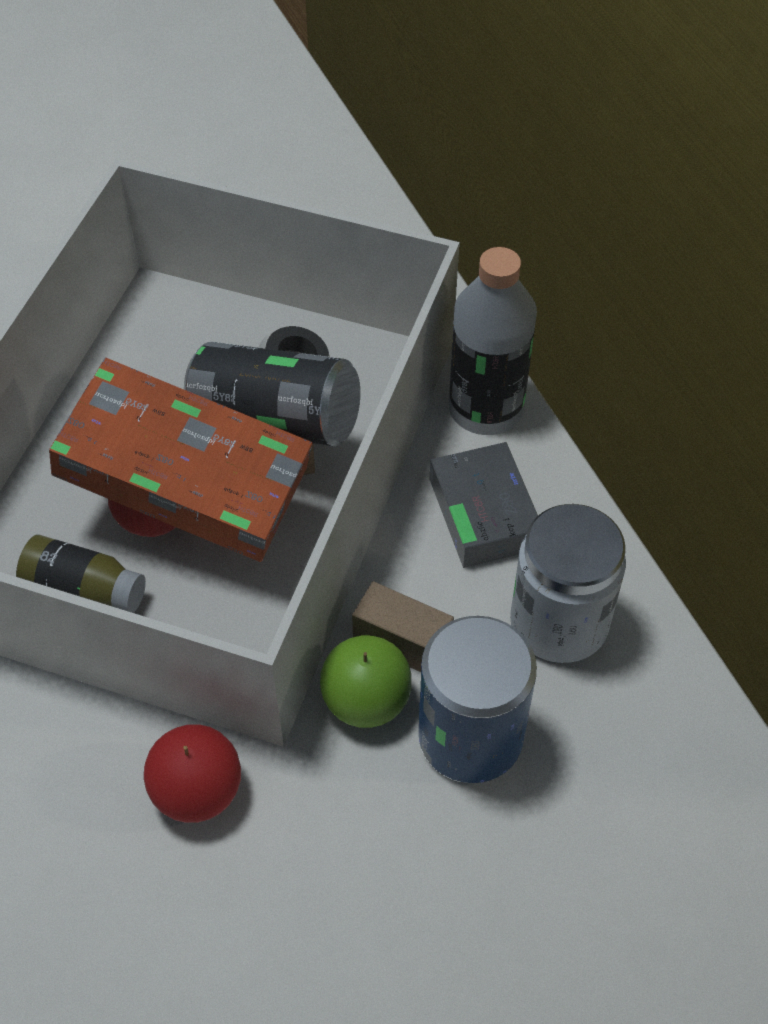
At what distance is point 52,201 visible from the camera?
4.167ft

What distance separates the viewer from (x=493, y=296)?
100.1cm

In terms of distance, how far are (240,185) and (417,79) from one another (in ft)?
2.353

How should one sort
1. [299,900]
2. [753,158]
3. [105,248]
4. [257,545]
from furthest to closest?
[753,158] > [105,248] > [257,545] > [299,900]

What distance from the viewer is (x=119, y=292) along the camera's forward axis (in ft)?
3.901

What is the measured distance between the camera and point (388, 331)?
3.845 ft

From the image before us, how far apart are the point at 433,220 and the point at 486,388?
3.417 ft

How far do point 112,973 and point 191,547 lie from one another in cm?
32.4

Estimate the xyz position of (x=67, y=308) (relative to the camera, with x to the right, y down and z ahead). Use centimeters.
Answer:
(-25.8, -16.6, 110.1)

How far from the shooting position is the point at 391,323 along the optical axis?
116.3 cm

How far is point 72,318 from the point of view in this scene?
3.657 ft

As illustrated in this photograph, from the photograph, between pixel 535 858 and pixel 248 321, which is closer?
pixel 535 858

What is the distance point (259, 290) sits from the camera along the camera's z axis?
118.6 cm

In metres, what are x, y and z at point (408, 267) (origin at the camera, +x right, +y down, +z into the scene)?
(0.020, -0.199, 1.101)

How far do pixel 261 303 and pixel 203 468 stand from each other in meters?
0.268

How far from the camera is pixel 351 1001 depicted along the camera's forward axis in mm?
852

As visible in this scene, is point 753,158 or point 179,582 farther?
point 753,158
